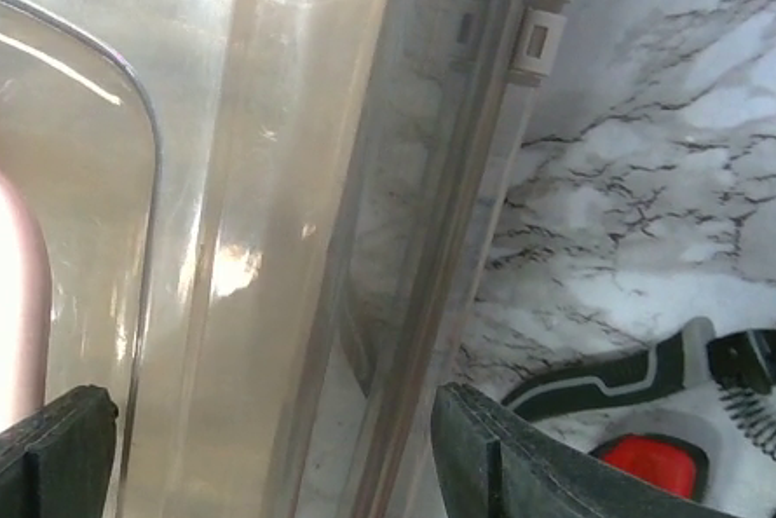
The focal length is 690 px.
Still short of the handle near [672, 365] after the jaws advance 2 centimeters straight ahead? True or false?

true

Side of the handle near [672, 365] with respect to the end effector: left or right?

right

